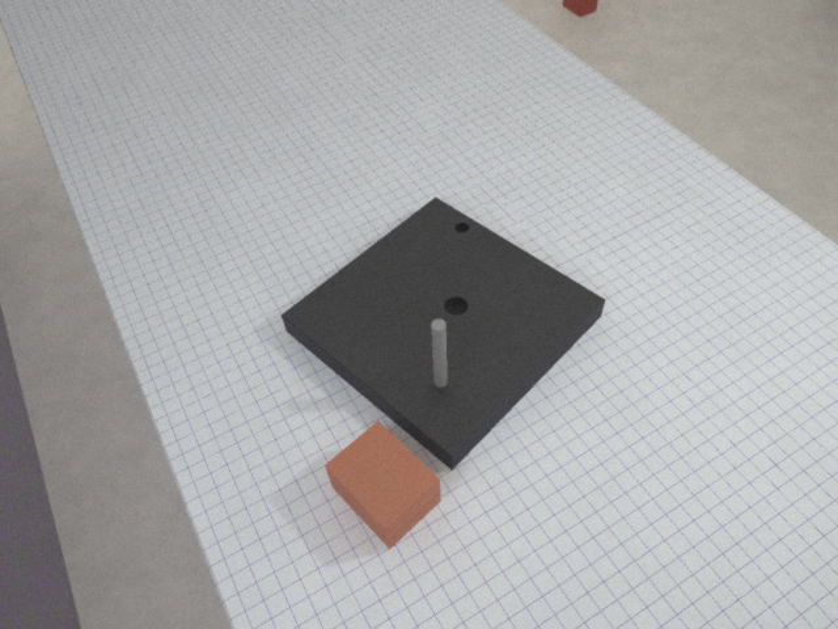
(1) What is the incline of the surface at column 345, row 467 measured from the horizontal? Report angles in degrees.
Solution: 0
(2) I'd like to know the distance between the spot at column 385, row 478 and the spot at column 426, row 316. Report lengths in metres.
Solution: 0.14
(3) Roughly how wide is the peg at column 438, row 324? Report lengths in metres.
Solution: 0.01
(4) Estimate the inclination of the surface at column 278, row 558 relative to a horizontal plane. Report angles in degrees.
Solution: 0
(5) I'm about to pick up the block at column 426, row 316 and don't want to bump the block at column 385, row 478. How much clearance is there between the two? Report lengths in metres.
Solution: 0.02
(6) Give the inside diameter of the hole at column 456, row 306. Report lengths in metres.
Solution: 0.02
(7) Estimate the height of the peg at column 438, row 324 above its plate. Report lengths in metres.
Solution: 0.07
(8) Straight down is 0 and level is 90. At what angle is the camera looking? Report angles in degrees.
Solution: 38
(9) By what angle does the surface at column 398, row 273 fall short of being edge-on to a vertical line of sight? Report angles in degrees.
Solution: 90
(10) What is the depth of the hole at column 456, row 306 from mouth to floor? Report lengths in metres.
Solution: 0.01
